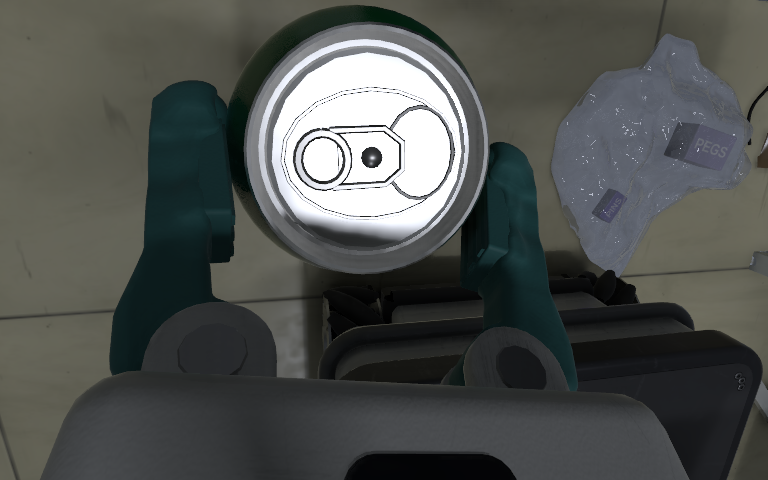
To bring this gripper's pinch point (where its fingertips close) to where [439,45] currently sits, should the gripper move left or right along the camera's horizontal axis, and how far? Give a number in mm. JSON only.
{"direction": "right", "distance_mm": 19}

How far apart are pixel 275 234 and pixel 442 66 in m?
0.054

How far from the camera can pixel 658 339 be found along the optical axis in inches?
15.75

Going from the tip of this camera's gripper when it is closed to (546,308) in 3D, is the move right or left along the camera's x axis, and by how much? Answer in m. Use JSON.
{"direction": "right", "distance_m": 0.041}

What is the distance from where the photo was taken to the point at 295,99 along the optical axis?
0.305 feet

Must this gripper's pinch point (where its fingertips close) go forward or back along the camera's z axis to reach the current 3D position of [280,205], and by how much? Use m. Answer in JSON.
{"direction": "back", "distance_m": 0.019}

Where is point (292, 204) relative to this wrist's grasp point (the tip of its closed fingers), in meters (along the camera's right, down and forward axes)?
(-0.013, 0.017, -0.021)

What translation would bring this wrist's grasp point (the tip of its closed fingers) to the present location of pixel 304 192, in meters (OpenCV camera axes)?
(-0.010, 0.014, -0.021)

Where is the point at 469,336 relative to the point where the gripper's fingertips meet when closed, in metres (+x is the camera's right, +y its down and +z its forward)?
(0.090, 0.117, 0.303)

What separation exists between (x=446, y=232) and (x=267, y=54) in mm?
56

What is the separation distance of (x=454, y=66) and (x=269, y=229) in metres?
0.055

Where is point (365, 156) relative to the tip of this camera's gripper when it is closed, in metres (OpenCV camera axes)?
(0.004, 0.006, -0.023)

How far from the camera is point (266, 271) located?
53.7 cm

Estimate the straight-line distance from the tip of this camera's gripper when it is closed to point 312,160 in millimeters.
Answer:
25

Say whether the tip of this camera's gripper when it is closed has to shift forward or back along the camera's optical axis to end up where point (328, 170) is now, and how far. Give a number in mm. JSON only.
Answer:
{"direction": "back", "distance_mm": 21}

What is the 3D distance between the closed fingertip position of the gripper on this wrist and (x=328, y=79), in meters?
0.029

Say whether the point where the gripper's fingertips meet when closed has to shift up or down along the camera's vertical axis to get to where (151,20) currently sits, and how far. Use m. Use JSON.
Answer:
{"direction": "up", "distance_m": 0.190}

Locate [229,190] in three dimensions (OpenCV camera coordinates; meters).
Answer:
(-0.030, -0.010, 0.087)

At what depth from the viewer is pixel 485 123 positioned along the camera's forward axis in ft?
0.325

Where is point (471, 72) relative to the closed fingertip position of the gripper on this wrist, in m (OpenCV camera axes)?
(0.109, -0.168, 0.389)
